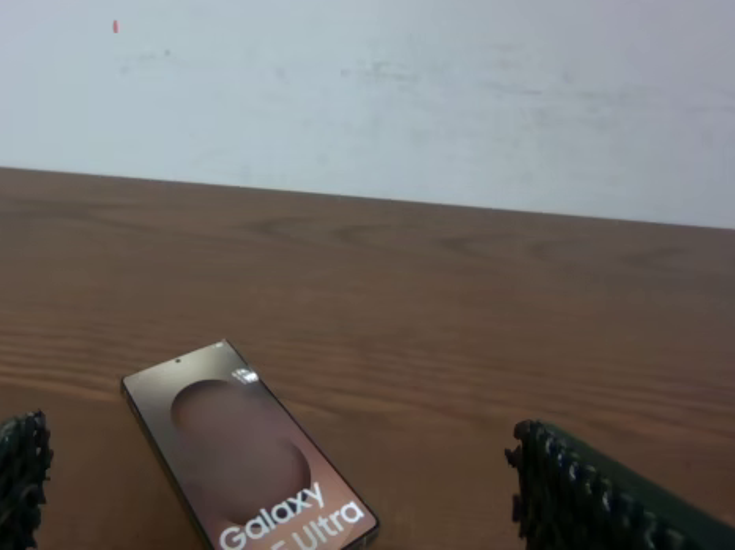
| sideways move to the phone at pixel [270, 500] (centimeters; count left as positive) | 1 |
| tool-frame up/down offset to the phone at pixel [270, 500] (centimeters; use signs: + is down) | 15 |
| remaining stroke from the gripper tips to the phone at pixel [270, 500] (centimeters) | 11 |
